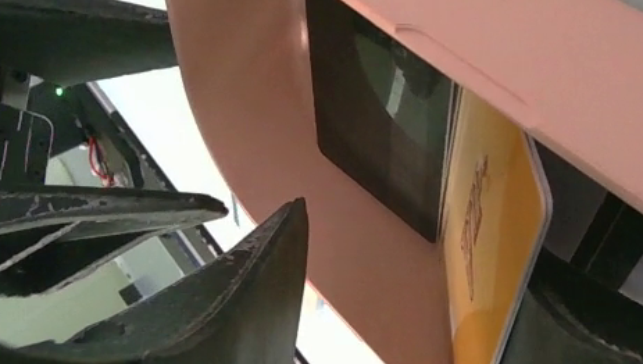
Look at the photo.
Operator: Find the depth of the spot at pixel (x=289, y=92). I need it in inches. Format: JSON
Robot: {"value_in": 7.3}
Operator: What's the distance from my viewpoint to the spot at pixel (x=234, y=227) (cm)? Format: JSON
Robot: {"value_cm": 38.1}
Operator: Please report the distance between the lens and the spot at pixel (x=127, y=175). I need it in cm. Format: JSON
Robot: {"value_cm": 51.6}
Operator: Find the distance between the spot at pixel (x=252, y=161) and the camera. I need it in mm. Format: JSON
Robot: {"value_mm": 188}
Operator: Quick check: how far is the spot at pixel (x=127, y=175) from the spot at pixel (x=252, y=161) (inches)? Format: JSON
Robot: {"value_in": 14.0}
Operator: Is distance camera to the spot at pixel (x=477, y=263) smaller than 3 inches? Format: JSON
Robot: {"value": false}
